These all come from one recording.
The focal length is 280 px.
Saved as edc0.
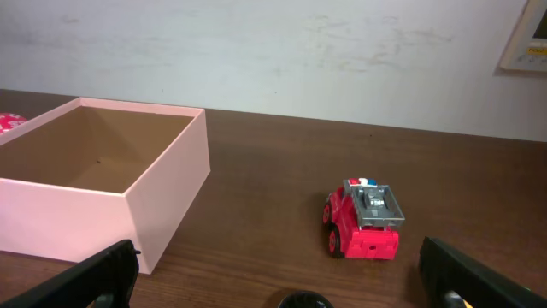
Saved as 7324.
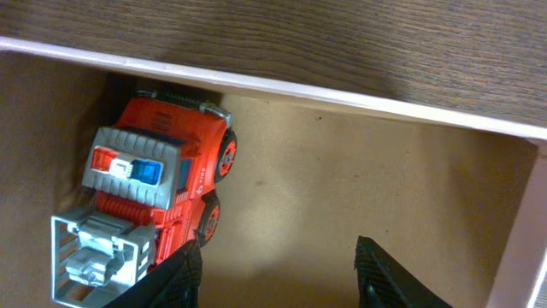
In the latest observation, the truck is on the left.
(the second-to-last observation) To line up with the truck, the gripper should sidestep right.
